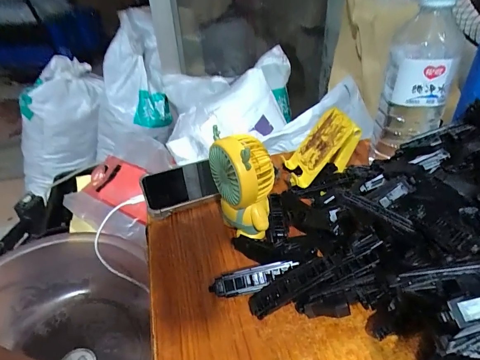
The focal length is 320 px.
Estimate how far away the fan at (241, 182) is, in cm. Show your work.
Edge pixels: (250, 134), (237, 237)
Real size ≈ 10.0 cm
Apparent size = √((250 − 237)² + (237 − 134)²) = 104 px
Depth = focal length × real size / apparent size = 320 × 10.0 / 104 = 30.8 cm
